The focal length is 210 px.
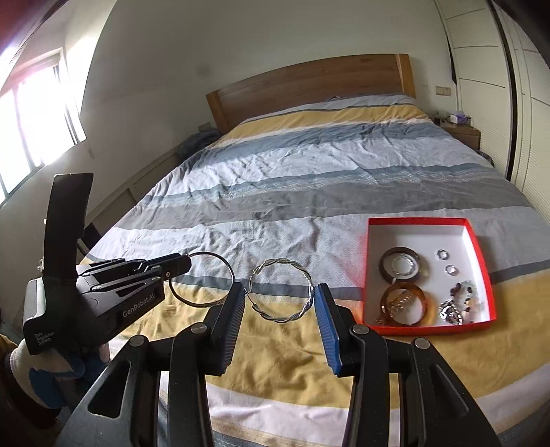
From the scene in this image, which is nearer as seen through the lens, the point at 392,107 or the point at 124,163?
the point at 392,107

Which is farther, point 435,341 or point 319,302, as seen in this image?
point 435,341

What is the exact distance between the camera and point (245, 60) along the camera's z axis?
1.393 m

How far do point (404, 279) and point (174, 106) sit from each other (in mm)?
2454

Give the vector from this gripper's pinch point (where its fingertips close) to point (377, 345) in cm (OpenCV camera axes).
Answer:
(3.6, 0.6, -6.3)

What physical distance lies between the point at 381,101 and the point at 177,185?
1420 millimetres

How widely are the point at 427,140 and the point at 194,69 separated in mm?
2080

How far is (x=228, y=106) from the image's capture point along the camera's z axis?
169.6cm

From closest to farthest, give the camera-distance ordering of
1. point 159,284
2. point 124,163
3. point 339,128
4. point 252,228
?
point 159,284 → point 252,228 → point 339,128 → point 124,163

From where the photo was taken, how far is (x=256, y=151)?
3.430 feet

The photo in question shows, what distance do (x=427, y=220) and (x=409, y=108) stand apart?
1.224m

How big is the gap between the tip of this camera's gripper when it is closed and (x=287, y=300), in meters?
0.209

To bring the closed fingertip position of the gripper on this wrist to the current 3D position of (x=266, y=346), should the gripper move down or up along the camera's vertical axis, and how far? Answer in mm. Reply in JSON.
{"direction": "down", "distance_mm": 120}

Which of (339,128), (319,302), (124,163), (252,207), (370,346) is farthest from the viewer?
(124,163)

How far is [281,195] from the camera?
1.950 ft

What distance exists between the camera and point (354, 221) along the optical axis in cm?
41.9

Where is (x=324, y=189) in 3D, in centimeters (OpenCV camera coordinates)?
(12.2, -12.3, 56.2)

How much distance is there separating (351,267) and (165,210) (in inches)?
29.43

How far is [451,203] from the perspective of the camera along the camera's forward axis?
36.3 cm

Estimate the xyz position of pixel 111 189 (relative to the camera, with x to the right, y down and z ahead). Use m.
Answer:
(-1.322, -0.350, 1.243)

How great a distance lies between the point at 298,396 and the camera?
0.677 ft

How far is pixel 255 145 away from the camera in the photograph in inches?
45.54

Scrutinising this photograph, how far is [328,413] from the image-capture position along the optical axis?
17.6 centimetres

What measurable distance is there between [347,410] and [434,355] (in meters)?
0.195

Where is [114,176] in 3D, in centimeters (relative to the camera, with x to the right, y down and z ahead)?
(-131.4, -46.0, 125.4)

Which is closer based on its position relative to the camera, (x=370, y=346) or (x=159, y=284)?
(x=370, y=346)

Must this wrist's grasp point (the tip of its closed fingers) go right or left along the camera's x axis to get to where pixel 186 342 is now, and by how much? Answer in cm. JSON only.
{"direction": "left", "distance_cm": 3.5}
